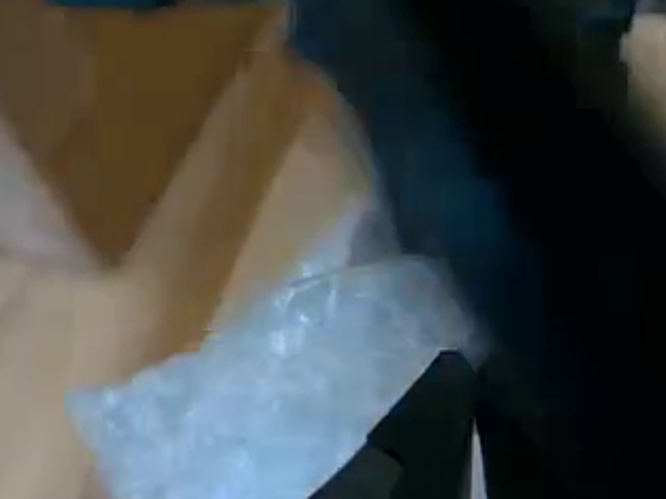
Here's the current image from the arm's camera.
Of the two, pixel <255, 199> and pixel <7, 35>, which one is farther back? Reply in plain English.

Pixel <255, 199> is the more distant one.

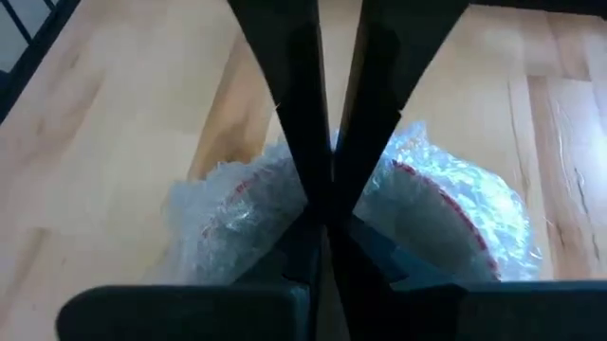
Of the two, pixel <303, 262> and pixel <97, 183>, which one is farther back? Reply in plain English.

Pixel <97, 183> is the more distant one.

